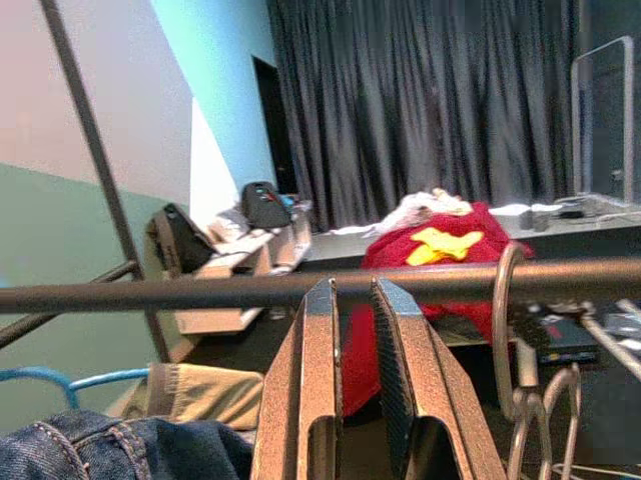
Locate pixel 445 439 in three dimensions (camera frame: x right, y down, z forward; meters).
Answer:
(0.020, 0.032, 0.065)

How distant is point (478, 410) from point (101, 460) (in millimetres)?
229

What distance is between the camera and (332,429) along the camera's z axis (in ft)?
0.215

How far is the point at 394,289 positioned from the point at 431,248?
4.351 ft

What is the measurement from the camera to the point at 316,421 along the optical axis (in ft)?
0.215

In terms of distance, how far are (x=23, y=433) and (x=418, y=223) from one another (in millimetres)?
1502

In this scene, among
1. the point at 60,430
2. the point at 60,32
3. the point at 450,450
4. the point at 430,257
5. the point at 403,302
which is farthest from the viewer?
the point at 430,257

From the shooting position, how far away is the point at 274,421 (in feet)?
0.221

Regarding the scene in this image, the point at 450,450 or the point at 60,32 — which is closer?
the point at 450,450

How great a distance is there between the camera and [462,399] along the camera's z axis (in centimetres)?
7.0

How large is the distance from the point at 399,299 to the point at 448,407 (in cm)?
2.8

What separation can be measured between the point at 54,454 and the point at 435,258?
122.6 centimetres

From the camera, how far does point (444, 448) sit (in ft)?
0.214

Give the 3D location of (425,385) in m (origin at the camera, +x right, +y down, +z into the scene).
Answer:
(0.019, 0.026, 0.071)

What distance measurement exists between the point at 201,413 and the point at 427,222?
1370mm

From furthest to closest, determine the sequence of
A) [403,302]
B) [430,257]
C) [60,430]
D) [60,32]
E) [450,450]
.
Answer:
[430,257], [60,32], [60,430], [403,302], [450,450]

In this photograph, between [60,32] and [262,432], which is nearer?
[262,432]

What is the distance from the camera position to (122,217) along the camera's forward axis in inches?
26.35

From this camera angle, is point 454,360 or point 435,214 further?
point 435,214

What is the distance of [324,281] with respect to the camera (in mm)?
104

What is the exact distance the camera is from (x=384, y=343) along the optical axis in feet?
0.285

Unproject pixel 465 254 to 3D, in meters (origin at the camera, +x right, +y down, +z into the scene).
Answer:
(0.459, 0.059, 1.275)

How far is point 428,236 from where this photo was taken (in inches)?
57.01
